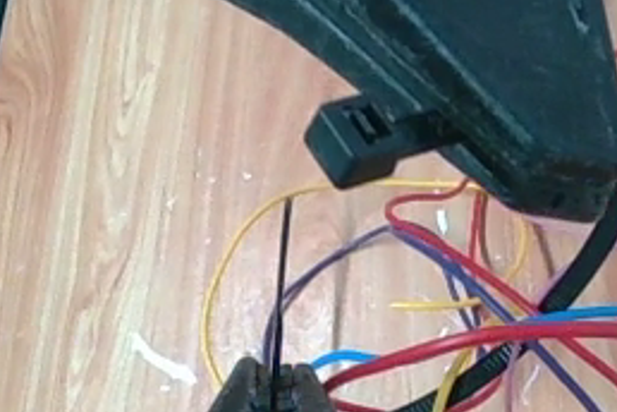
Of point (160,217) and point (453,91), point (453,91) is higher.
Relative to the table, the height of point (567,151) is 17.3 centimetres.
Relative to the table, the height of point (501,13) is 17.8 centimetres.
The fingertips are 13.4 centimetres off the table.
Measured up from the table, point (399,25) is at 18.3 centimetres.
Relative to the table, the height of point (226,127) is 0.0 centimetres.
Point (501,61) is 17.9 centimetres above the table.
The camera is 26.0 centimetres above the table.
